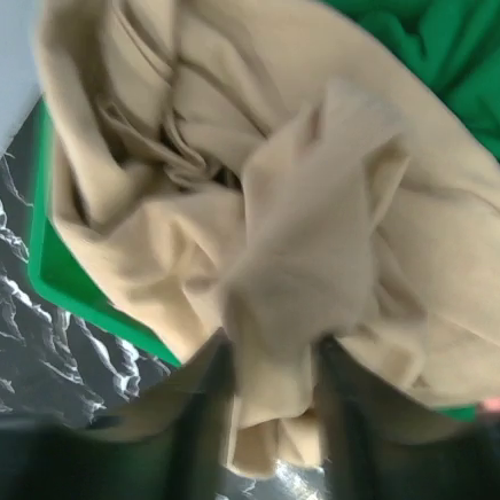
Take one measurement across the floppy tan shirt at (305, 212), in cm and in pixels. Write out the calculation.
True size ≈ 13.6 cm
Endpoints: (151, 326), (446, 109)
Size in pixels = √((446 - 151)² + (326 - 109)²) = 366 px
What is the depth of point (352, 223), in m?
0.139
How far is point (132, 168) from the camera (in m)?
0.165
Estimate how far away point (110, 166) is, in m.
0.153
